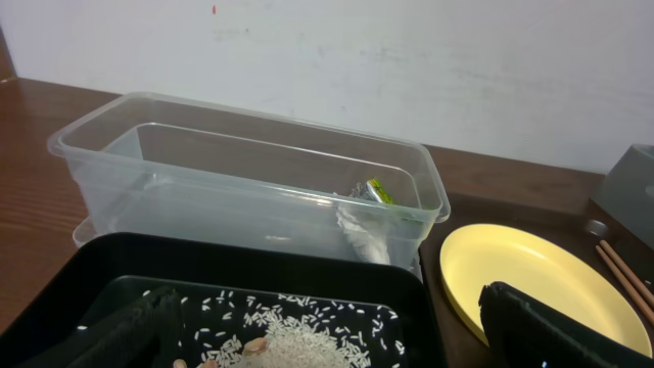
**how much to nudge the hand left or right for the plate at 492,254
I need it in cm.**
Right: 18.4 cm.

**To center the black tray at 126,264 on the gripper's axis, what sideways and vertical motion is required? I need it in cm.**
Left: 16.6 cm, down: 10.4 cm.

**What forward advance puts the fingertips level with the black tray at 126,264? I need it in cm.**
Around 14.2 cm.

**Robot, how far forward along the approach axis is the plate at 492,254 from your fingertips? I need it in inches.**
Around 9.1 in.

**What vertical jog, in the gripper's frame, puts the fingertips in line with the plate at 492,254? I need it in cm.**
Down: 16.3 cm.

